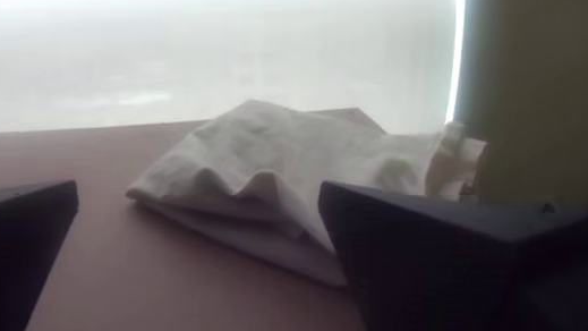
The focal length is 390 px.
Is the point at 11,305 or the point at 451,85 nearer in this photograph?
the point at 11,305

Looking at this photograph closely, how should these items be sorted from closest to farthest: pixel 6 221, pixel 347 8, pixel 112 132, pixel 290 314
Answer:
pixel 6 221 → pixel 290 314 → pixel 112 132 → pixel 347 8

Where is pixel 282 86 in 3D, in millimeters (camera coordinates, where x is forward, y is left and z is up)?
(699, 20, 142)

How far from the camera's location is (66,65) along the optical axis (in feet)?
1.877

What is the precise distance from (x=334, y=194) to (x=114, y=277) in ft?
0.766

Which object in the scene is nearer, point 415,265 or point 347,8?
point 415,265

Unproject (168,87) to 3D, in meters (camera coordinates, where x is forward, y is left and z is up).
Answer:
(0.643, 0.218, 0.134)

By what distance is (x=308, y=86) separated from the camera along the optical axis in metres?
0.713

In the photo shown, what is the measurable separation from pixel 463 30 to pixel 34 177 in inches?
32.85

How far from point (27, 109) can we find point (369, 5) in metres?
0.670

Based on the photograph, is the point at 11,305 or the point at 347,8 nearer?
the point at 11,305

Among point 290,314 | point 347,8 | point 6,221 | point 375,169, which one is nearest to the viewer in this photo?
point 6,221

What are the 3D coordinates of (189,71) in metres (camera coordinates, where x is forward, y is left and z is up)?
(0.641, 0.179, 0.161)

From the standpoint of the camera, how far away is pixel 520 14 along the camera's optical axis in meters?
0.653

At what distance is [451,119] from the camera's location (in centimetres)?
84.9

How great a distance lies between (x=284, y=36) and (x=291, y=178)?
0.403m

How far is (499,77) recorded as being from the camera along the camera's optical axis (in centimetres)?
74.2

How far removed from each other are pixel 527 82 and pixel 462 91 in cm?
16.5

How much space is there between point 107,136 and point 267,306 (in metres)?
0.360

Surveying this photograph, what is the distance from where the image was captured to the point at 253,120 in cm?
41.5

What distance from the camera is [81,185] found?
0.379 meters

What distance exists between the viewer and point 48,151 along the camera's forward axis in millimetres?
443

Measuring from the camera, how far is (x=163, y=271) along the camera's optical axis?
284 millimetres
